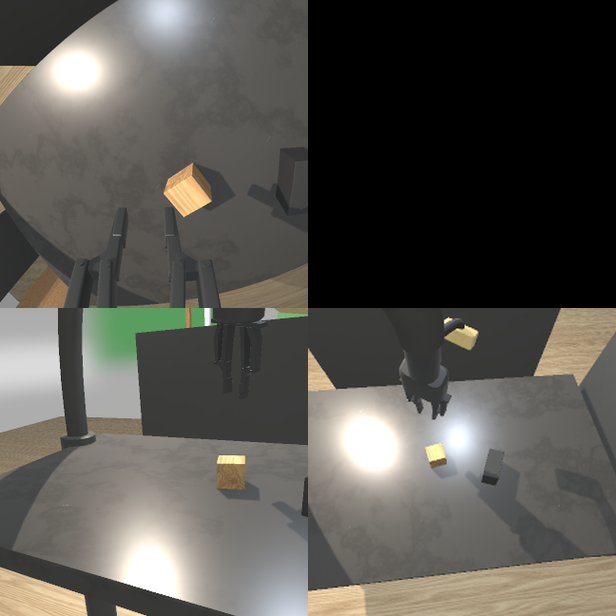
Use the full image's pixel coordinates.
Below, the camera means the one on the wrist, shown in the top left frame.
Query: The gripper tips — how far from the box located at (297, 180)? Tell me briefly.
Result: It's 0.174 m.
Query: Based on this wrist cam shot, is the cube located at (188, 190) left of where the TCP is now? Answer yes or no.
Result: No.
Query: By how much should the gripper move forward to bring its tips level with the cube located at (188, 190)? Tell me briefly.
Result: Something like 0.078 m.
